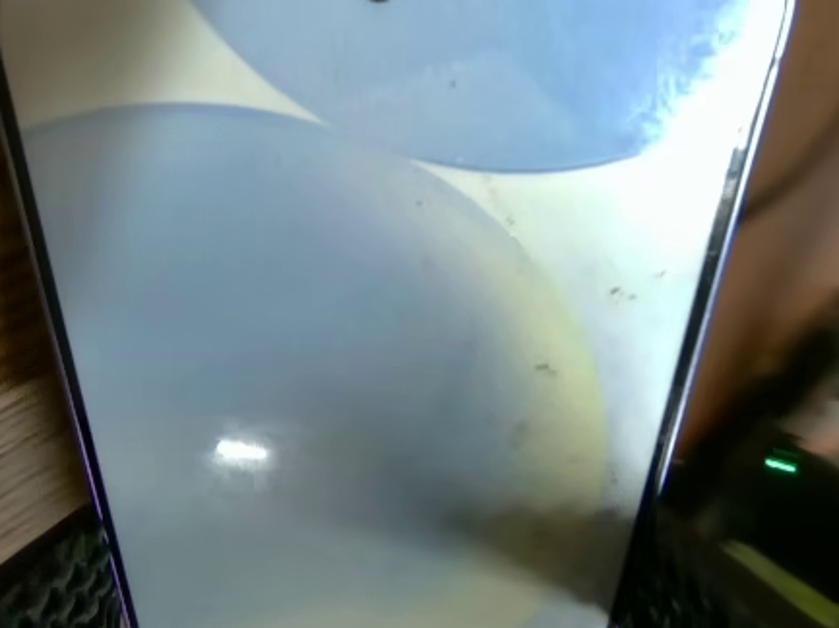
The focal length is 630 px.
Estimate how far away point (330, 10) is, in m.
0.061
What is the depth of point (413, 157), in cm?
6.6
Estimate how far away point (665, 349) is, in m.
0.073
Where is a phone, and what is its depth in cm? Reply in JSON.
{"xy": [382, 171], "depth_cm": 6.7}
